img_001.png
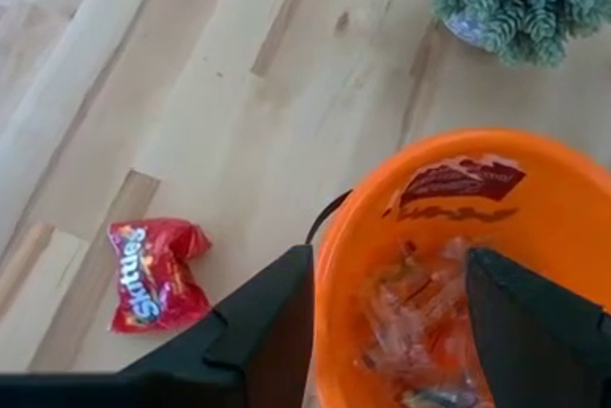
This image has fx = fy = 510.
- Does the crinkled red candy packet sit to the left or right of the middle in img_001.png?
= left
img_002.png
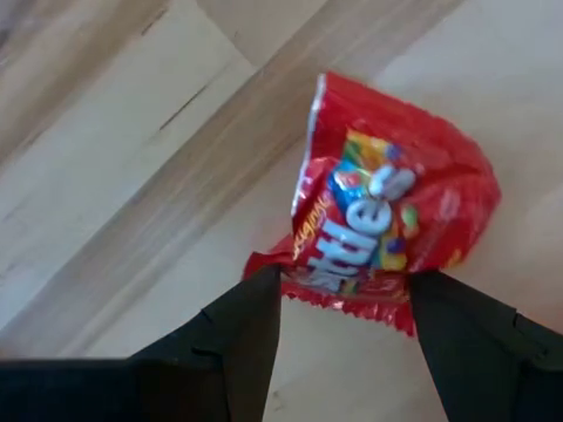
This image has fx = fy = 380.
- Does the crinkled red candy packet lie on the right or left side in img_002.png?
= right
